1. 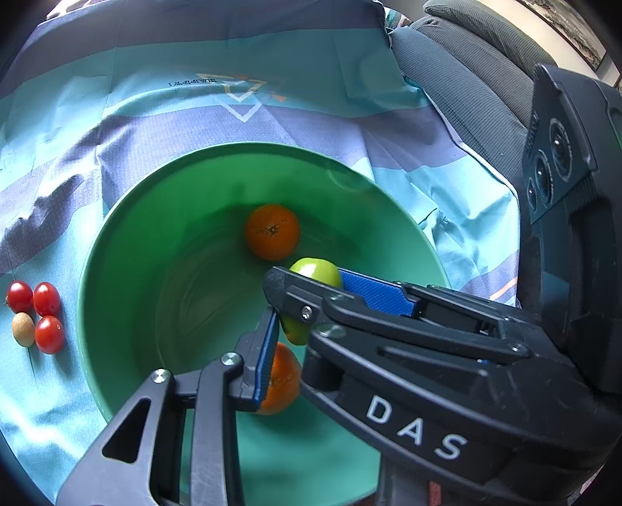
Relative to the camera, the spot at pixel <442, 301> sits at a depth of 10.1 centimetres.
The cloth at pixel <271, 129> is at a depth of 29.3 centimetres.
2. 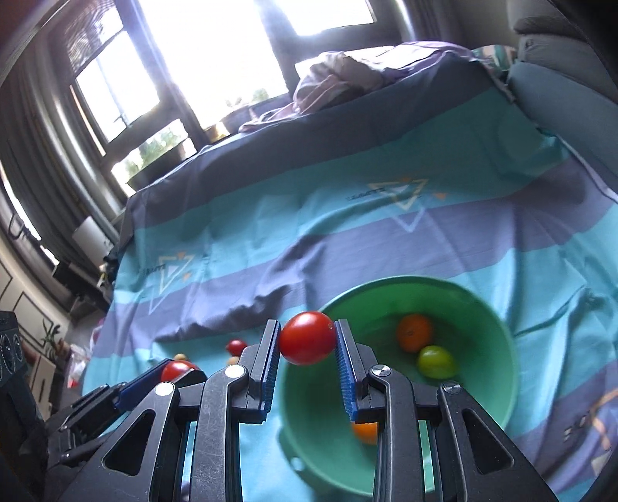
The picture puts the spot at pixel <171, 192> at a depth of 60.5 centimetres.
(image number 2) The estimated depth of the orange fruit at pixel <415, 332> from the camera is 22.5 centimetres.
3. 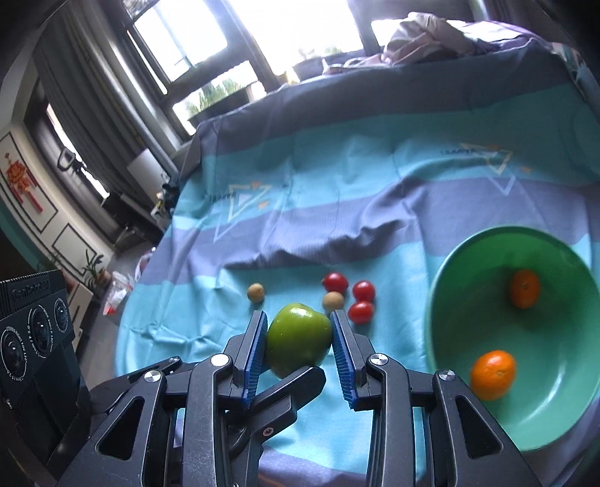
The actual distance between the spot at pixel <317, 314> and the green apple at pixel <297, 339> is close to 1.6 centimetres.
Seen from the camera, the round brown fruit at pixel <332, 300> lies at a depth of 26.8 centimetres.
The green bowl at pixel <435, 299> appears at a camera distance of 15.8 centimetres.
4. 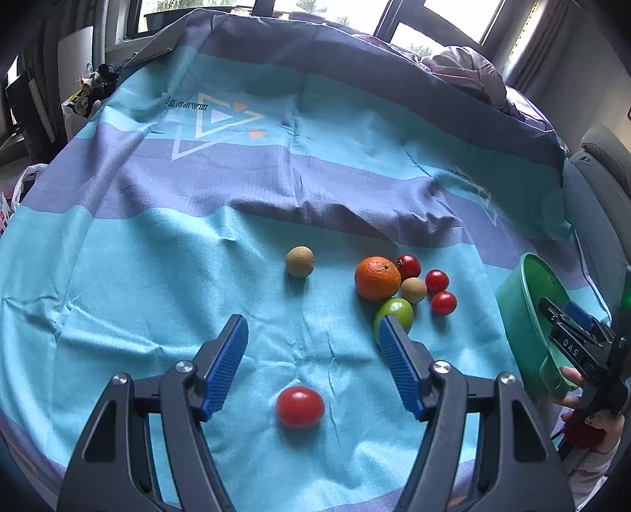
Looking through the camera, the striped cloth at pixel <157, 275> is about 16.6 centimetres away.
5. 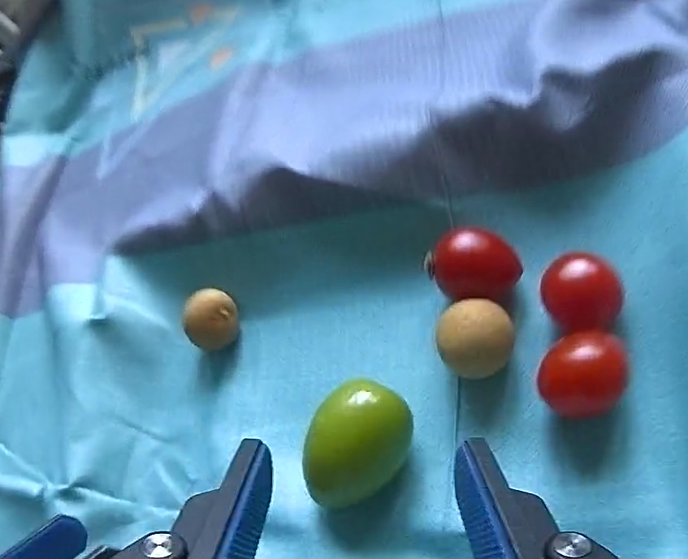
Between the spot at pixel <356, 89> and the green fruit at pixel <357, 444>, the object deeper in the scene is the spot at pixel <356, 89>.
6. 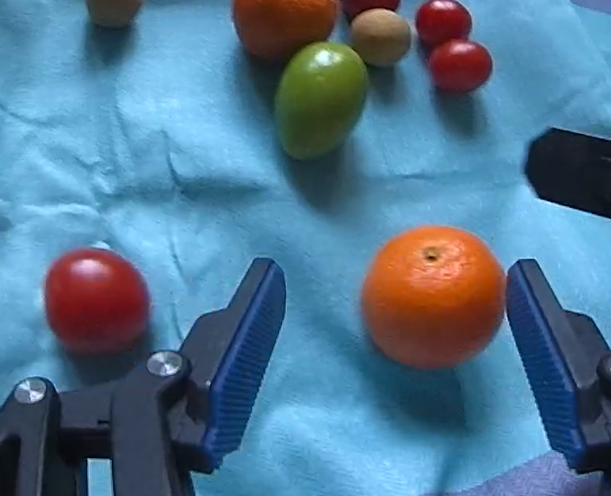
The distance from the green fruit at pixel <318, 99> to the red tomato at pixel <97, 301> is 9.8 centimetres.
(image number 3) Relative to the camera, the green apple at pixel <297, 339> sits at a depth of 10.2 centimetres.
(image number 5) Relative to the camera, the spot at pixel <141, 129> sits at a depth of 37.2 centimetres.
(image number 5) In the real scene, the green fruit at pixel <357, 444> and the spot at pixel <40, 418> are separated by 23.1 centimetres, point to point.
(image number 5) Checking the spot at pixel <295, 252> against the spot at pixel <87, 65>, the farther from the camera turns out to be the spot at pixel <87, 65>.
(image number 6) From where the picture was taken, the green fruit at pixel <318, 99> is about 16.1 centimetres away.
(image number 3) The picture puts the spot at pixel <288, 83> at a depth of 104.8 centimetres.
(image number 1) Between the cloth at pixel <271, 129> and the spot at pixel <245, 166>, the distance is 18.0 centimetres.
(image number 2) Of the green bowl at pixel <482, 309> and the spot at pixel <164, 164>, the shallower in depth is the green bowl at pixel <482, 309>.
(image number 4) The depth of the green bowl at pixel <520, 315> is 18.6 centimetres.
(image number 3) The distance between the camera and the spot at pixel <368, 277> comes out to 28.3 centimetres.
